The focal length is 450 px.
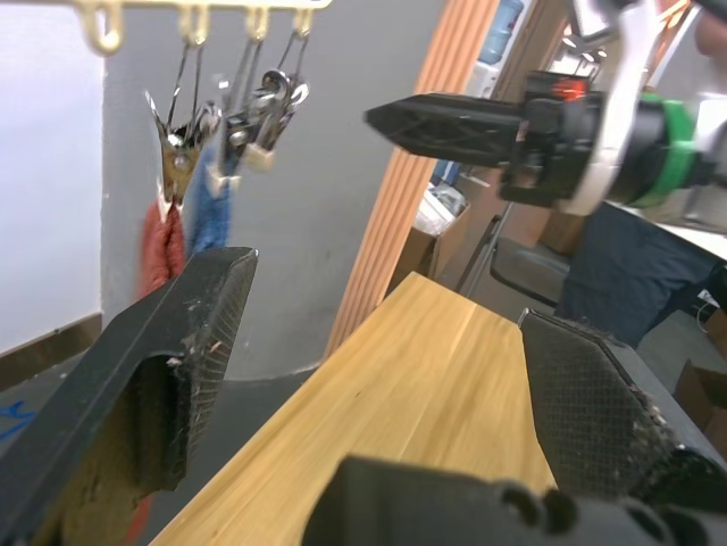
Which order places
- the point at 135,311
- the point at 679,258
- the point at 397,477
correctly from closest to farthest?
1. the point at 397,477
2. the point at 135,311
3. the point at 679,258

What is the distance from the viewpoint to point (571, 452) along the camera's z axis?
0.078 m

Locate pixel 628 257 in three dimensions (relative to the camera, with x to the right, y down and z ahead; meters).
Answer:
(0.527, -0.031, 0.877)

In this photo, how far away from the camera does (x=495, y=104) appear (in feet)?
0.657

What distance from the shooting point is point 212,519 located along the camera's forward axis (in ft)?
0.915

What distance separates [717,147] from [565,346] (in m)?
0.170

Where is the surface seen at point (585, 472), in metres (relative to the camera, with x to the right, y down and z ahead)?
(0.037, 0.033, 0.074)

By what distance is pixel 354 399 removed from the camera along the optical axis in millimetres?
370

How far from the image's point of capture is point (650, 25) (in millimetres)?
172

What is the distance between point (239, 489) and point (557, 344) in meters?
0.274

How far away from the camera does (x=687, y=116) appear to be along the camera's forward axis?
0.193m

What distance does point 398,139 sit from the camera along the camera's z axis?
209mm

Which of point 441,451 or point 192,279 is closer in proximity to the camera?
point 192,279

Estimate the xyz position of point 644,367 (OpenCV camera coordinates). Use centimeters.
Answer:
(4.8, 1.6, 7.6)

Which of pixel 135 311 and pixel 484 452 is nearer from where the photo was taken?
pixel 135 311

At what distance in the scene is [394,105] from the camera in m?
0.202

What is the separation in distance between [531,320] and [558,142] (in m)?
0.123

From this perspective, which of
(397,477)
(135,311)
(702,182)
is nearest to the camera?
(397,477)

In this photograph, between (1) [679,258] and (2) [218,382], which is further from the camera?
(1) [679,258]

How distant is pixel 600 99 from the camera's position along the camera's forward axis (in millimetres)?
188

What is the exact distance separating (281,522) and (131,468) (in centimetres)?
25.3

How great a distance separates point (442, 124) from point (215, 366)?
0.163 metres

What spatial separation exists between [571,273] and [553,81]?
858mm
